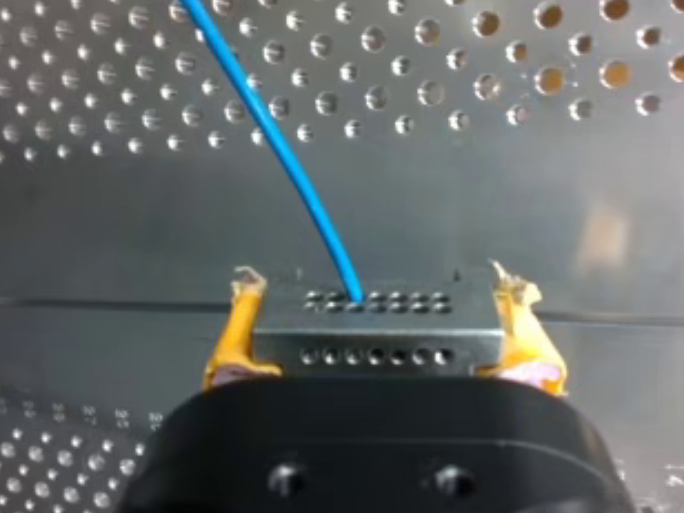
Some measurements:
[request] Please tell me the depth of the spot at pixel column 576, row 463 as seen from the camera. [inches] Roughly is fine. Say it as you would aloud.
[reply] Three inches
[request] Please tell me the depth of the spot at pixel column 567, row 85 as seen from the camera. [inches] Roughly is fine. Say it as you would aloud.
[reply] Nine inches
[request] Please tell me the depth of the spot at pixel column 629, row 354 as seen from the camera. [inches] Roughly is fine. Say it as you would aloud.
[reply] Nine inches
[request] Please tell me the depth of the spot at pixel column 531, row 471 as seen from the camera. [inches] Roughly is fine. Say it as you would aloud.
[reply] Three inches
